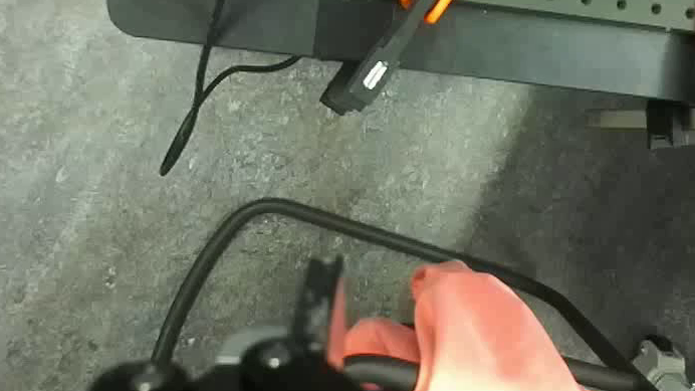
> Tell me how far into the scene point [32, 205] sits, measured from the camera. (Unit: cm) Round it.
Approximately 123 cm.
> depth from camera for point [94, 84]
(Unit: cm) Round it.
Approximately 121 cm.
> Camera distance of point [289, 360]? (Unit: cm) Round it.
Approximately 12 cm.
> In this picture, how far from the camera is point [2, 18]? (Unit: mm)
Approximately 1187 mm.
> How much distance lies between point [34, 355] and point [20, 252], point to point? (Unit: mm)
Approximately 175 mm.
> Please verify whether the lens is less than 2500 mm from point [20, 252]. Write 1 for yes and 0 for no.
1
